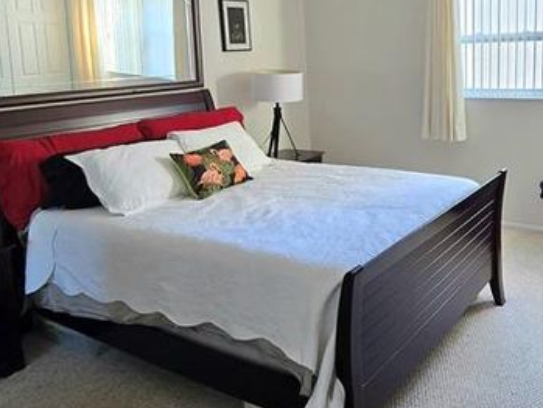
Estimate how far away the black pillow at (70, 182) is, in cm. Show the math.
Endpoints: (42, 202), (100, 202)
Real size: about 29.6 cm
Size in pixels = 100 - 42 = 58 px
Focal length: about 630 px
Depth = focal length * real size / size in pixels = 630 * 29.6 / 58 = 321.5 cm
